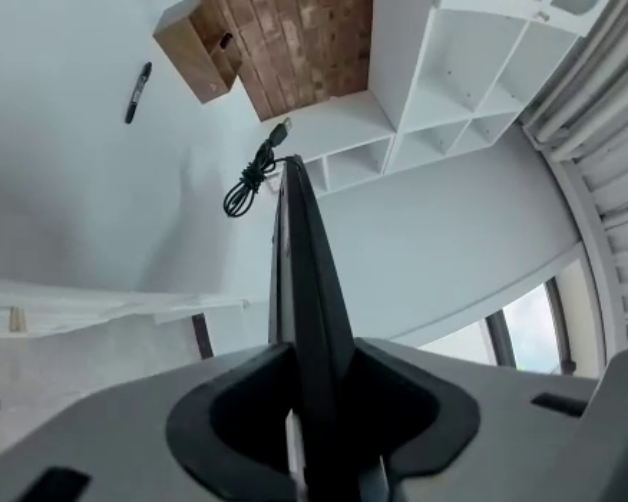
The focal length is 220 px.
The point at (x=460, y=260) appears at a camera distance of 45 inches.
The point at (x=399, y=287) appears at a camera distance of 45 inches.
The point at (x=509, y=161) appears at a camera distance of 47 inches.
